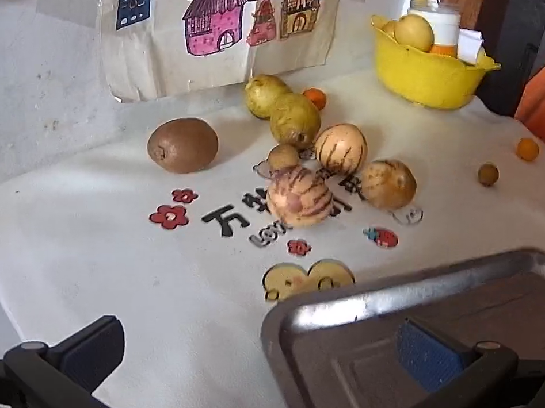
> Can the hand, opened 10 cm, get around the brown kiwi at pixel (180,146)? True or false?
true
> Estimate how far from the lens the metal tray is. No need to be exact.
26 cm from the camera.
